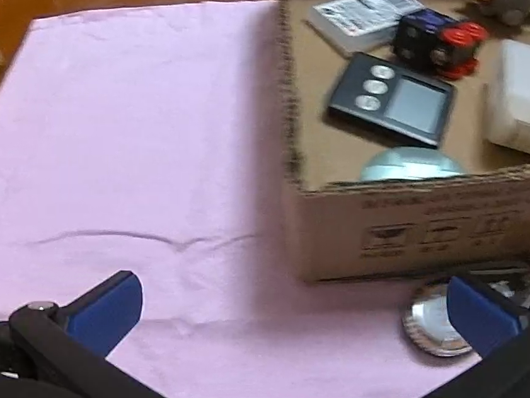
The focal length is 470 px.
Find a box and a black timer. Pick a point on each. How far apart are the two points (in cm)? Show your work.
Box: pixel (522, 206), depth ≈ 17.9 cm
Black timer: pixel (382, 98), depth ≈ 25.9 cm
Gap in the image plane ≈ 7.1 cm
Depth gap = 25.9 − 17.9 = 8.0 cm
Total distance = √(gap in the image plane² + depth gap²) = √(7.1² + 8.0²) = 10.7 cm
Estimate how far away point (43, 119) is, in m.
0.288
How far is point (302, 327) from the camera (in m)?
0.205
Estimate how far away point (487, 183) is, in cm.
16.3
